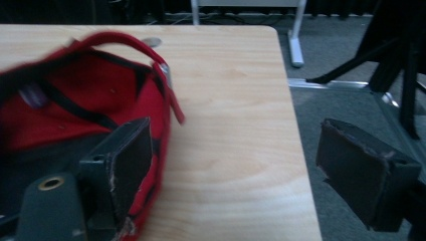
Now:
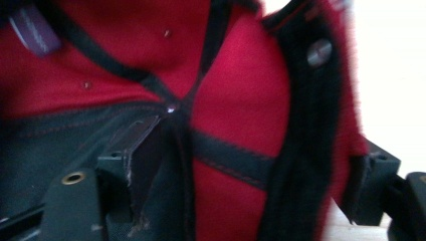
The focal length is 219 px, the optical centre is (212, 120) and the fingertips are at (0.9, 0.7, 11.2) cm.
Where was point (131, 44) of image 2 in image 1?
[90, 98]
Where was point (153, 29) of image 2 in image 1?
[104, 89]
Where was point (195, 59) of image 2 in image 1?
[132, 103]
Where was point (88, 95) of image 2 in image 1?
[63, 133]
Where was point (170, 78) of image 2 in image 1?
[116, 118]
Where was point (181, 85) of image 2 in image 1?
[124, 121]
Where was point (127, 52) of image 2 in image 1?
[88, 103]
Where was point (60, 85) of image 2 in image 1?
[44, 128]
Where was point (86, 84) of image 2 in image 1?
[62, 126]
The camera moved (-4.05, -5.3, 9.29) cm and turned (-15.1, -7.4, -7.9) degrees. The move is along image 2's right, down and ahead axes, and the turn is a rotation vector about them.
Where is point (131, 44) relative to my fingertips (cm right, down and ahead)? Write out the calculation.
In image 1: (90, 98)
Lens distortion: small
Corrected for the turn = (90, 98) rotated by (15.1, 7.4, 7.9) degrees = (126, 25)
Disparity in y = 25 - 44 = -19 px
Pixels from centre = 25 - 120 = -95 px
Depth = (focal length * move down - pixels from centre * move ahead) / disparity = (219 * (-5.3) - (-95) * 9.29) / (-19) = (-1160.7 - (-882.55)) / (-19) = -278.15 / (-19) = 14.6 cm
Right of the camera = (x - centre x) * depth / focal length = (131 - 212) * 14.6 / 219 = -5.4 cm
Down from the camera = (y - centre y) * depth / focal length = (44 - 120) * 14.6 / 219 = -5.1 cm
From the fingertips = (right, down, depth) - fingertips = (-5.4, -5.1, 14.6) - (0.9, 0.7, 11.2) = (-6.3, -5.8, 3.4) cm
Between the fingers? no
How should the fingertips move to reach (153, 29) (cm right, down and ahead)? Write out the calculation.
In image 1: (104, 89)
Lens distortion: small
Corrected for the turn = (104, 89) rotated by (15.1, 7.4, 7.9) degrees = (139, 16)
Disparity in x = 139 - 153 = -14 px
Pixels from centre = 139 - 212 = -73 px
Depth = (focal length * move right - pixels from centre * move ahead) / disparity = (219 * (-4.05) - (-73) * 9.29) / (-14) = (-886.95 - (-678.17)) / (-14) = -208.78 / (-14) = 14.9 cm
Right of the camera = (x - centre x) * depth / focal length = (153 - 212) * 14.9 / 219 = -4.0 cm
Down from the camera = (y - centre y) * depth / focal length = (29 - 120) * 14.9 / 219 = -6.2 cm
From the fingertips = (right, down, depth) - fingertips = (-4.0, -6.2, 14.9) - (0.9, 0.7, 11.2) = (-4.9, -6.9, 3.7) cm
Between the fingers? no
